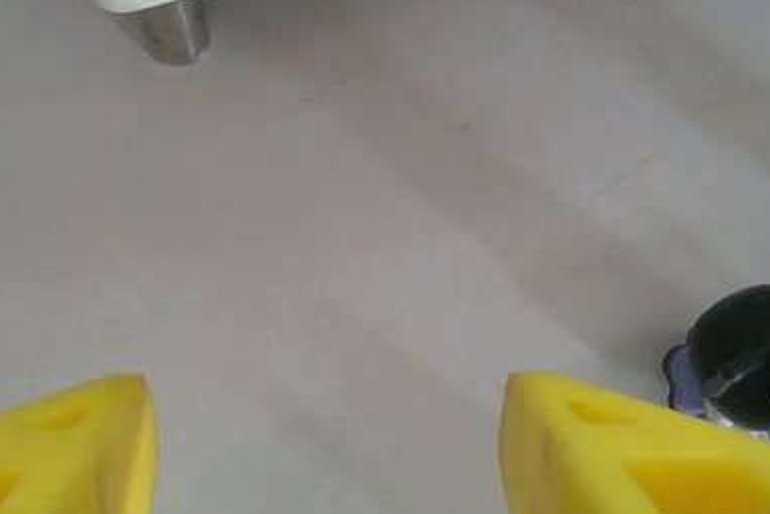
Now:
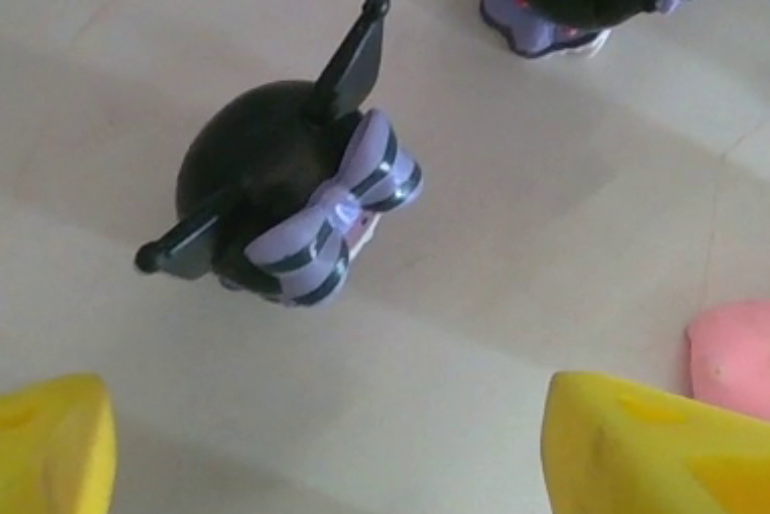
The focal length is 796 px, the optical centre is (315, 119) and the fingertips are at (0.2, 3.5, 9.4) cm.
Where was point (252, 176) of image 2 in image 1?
out of view
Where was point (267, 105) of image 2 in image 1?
out of view
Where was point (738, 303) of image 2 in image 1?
out of view
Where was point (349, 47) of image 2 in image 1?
out of view
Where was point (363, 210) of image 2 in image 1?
out of view
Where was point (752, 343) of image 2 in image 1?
out of view
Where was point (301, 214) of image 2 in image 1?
out of view
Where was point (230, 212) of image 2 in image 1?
[765, 361]
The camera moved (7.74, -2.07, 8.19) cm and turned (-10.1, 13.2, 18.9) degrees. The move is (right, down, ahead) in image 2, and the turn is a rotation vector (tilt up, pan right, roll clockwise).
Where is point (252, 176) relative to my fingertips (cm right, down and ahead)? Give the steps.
Match in image 1: out of view, so can't triangulate
Depth ~ 12.2 cm
Right of the camera = (x - centre x) * depth / focal length = (252 - 315) * 12.2 / 796 = -1.0 cm
Down from the camera = (y - centre y) * depth / focal length = (176 - 119) * 12.2 / 796 = 0.9 cm
From the fingertips = (right, down, depth) - fingertips = (-1.0, 0.9, 12.2) - (0.2, 3.5, 9.4) = (-1.2, -2.6, 2.8) cm
Would closing now pinch that exact spot? no
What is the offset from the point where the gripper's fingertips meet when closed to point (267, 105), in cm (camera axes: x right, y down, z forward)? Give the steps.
Match in image 1: out of view, so can't triangulate
Depth ~ 13.0 cm
Right of the camera = (x - centre x) * depth / focal length = (267 - 315) * 13.0 / 796 = -0.8 cm
Down from the camera = (y - centre y) * depth / focal length = (105 - 119) * 13.0 / 796 = -0.2 cm
From the fingertips = (right, down, depth) - fingertips = (-0.8, -0.2, 13.0) - (0.2, 3.5, 9.4) = (-1.0, -3.7, 3.6) cm
Would closing now pinch that exact spot? no
